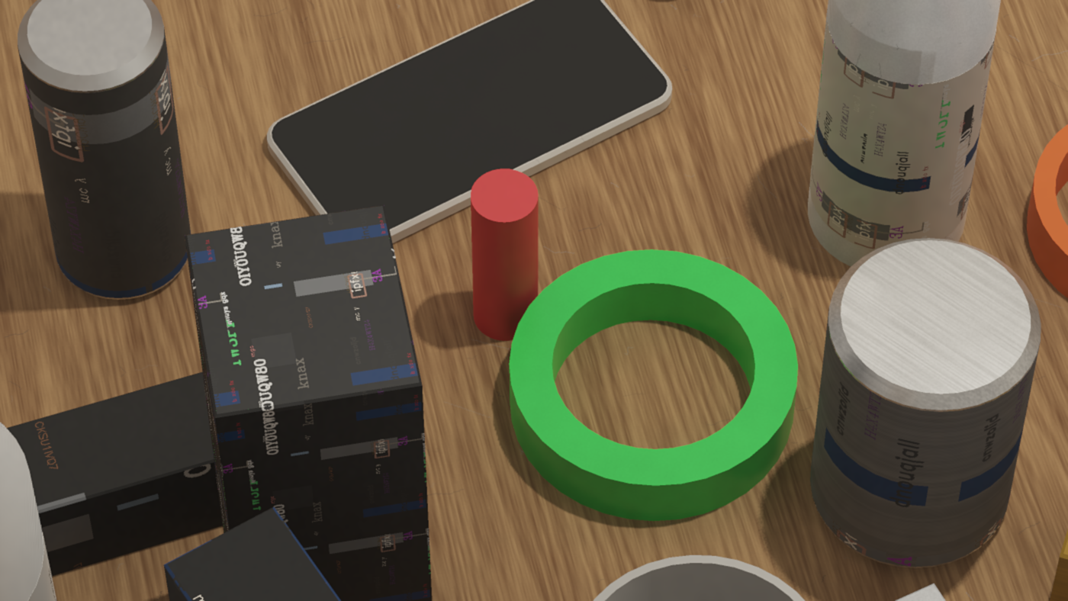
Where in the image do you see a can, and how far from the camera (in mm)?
(106, 143), 1295 mm

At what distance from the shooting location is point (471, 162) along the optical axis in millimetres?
1407

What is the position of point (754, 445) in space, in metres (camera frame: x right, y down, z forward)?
(0.081, 0.053, 1.308)

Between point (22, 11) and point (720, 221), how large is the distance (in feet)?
0.998

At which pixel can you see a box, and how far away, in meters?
[317, 394], 1.101 meters

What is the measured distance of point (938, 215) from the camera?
136.0 centimetres

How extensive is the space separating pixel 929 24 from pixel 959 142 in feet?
0.239

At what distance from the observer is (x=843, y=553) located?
130.9cm

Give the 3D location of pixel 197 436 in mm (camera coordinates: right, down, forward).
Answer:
(-122, 49, 1287)

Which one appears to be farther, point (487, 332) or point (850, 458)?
point (487, 332)

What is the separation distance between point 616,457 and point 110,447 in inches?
7.25

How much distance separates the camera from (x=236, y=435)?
1107mm

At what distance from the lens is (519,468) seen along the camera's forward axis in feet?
4.367

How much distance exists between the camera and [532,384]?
132.5cm

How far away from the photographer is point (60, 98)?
1277 millimetres

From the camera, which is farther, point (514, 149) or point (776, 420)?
point (514, 149)

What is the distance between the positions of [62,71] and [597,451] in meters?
0.239

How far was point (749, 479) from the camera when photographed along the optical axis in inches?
51.90
